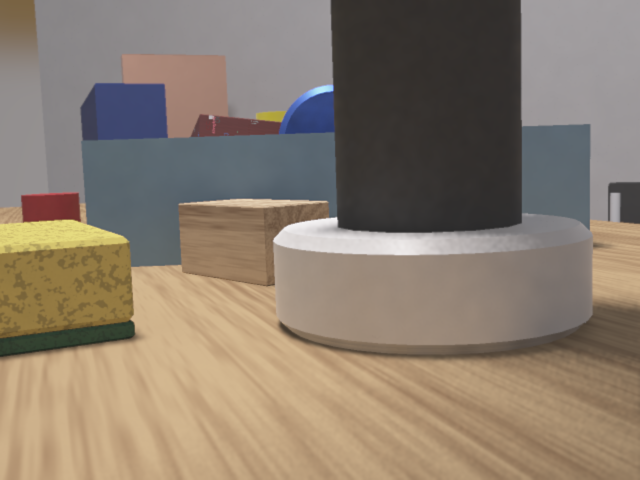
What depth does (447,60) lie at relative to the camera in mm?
235

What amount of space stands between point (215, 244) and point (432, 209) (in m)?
0.171

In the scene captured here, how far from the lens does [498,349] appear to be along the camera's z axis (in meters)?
0.225

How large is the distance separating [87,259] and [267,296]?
0.328ft

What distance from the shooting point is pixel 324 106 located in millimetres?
489

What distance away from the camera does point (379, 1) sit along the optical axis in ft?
0.777

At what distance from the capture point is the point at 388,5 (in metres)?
0.236

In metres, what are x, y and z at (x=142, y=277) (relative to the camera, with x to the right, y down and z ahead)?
(-0.095, 0.020, 0.399)

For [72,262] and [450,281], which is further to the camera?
[72,262]

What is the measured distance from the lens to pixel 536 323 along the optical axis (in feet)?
0.738

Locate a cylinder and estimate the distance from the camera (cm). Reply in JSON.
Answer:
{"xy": [50, 207], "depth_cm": 64.9}

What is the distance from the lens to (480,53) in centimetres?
23.7

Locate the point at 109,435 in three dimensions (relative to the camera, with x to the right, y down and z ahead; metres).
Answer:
(-0.047, 0.044, 0.167)

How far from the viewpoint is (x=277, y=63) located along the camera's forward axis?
13.594 ft

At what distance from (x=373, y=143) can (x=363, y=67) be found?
0.025 meters

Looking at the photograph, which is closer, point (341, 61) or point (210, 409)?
point (210, 409)

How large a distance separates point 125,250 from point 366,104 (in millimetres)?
95

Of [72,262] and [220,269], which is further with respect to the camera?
[220,269]
